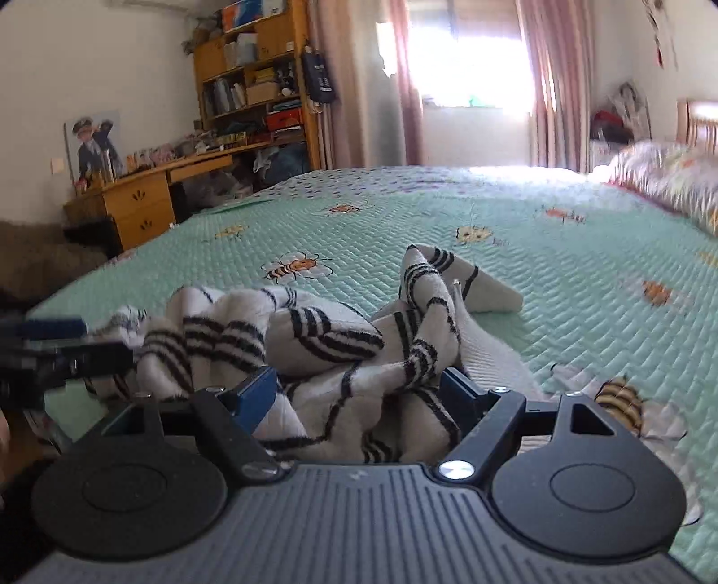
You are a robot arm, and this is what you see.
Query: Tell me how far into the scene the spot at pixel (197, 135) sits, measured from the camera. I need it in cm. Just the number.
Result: 219.4
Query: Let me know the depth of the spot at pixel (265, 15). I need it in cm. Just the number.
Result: 178.5
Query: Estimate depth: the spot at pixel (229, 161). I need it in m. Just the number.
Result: 1.990
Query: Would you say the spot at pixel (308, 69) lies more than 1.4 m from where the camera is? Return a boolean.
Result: True
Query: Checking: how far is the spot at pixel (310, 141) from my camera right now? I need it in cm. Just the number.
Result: 225.0
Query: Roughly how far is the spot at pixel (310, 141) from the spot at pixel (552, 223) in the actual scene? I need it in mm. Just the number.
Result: 2006
